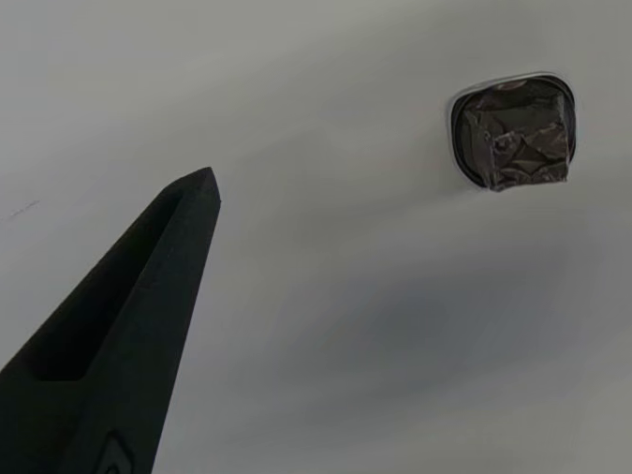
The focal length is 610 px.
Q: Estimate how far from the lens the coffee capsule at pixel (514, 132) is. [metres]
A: 0.135 metres.
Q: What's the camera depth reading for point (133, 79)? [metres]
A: I'd estimate 0.170 metres.
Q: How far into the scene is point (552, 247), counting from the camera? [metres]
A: Looks like 0.167 metres.
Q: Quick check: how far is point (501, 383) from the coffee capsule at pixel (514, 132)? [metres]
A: Approximately 0.087 metres.
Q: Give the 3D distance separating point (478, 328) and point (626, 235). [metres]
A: Around 0.052 metres, point to point.
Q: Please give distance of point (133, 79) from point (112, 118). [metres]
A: 0.013 metres or so.
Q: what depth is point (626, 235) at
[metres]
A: 0.162 metres, roughly.
